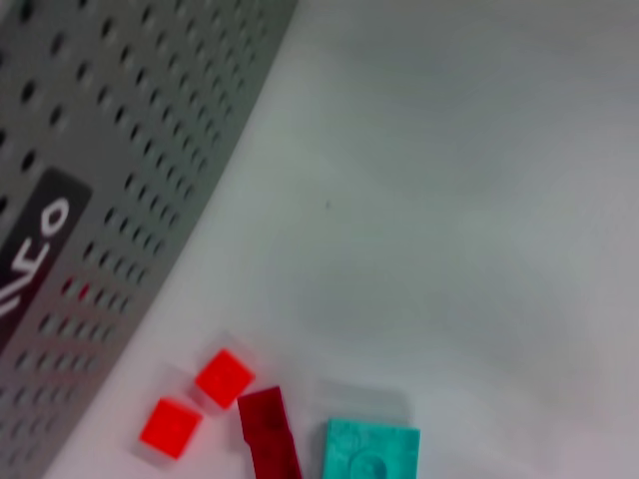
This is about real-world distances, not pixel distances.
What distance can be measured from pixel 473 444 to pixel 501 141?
11.4 cm

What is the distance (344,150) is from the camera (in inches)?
9.33

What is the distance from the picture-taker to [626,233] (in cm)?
22.9

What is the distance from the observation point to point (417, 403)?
0.219 m

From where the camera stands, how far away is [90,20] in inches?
4.44

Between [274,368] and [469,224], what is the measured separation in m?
0.091

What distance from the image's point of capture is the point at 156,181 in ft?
0.553

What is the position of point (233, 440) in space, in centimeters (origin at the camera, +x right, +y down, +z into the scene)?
(-2.8, 7.0, 21.8)

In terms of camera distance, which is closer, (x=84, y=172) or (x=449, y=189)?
(x=84, y=172)

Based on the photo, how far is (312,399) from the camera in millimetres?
220

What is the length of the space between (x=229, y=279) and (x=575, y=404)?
0.435 feet

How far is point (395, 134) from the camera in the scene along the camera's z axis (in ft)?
0.780

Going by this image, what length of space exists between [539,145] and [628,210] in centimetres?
4.0

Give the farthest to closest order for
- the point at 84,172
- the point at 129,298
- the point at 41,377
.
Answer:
the point at 129,298
the point at 41,377
the point at 84,172

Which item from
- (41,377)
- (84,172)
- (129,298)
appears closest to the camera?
(84,172)

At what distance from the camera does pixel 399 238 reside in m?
0.230

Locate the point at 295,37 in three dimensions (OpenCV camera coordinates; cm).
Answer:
(-0.7, -8.3, 24.6)

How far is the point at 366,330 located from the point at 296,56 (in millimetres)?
112

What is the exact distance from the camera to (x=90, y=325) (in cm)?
17.3

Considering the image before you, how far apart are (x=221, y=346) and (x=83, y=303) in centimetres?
7.1

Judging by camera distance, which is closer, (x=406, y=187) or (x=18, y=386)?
(x=18, y=386)

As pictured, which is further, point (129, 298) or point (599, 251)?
point (599, 251)

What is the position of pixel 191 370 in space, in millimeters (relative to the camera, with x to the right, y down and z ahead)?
(-44, 46, 223)
